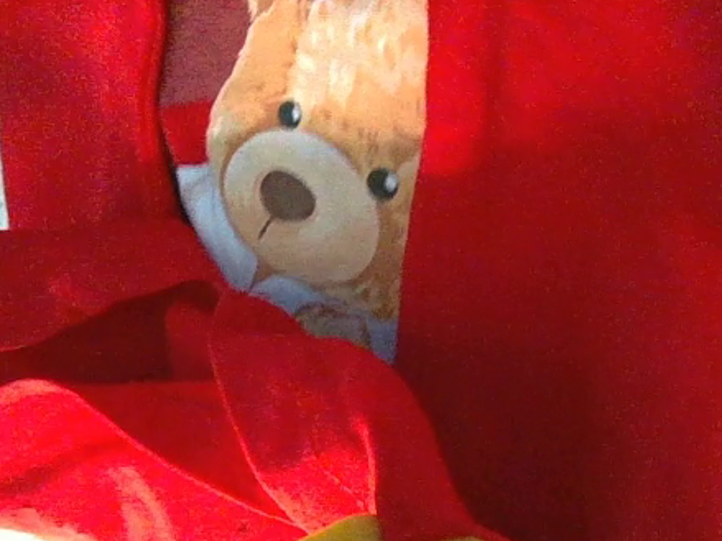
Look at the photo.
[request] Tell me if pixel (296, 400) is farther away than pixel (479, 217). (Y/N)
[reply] N.
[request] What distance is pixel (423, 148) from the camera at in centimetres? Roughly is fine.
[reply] 17 cm.
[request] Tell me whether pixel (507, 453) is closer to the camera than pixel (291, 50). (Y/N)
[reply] Y.
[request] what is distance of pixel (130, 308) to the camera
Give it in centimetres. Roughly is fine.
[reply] 19 cm.
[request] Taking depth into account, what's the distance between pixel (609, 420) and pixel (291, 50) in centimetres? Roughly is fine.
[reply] 14 cm.
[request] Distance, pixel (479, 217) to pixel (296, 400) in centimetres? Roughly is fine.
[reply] 7 cm.
